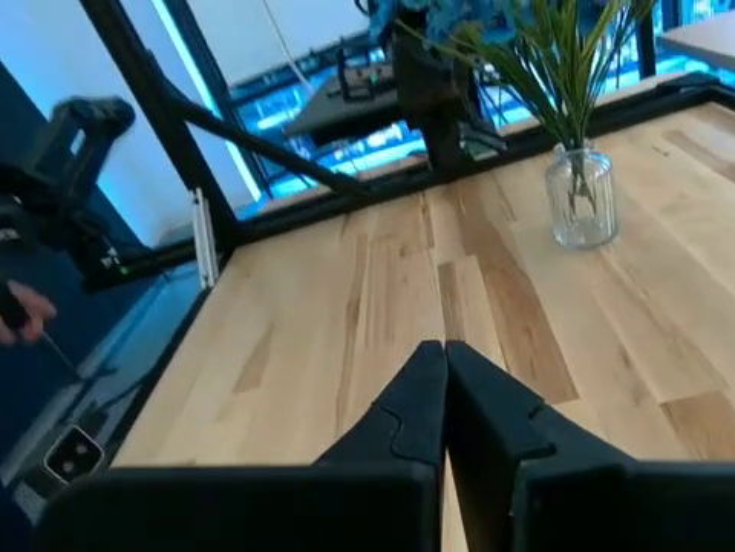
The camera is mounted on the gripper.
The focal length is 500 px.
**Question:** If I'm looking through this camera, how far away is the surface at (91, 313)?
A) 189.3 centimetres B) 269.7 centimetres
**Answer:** B) 269.7 centimetres

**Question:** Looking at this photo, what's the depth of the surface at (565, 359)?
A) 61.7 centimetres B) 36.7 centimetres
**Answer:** B) 36.7 centimetres

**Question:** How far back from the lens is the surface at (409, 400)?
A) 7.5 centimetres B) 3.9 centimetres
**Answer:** A) 7.5 centimetres

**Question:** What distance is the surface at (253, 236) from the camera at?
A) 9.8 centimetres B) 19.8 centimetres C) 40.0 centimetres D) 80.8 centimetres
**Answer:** D) 80.8 centimetres

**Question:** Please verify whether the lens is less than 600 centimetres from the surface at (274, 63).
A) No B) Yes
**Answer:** B) Yes

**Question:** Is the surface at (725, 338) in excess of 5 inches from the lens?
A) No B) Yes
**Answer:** B) Yes

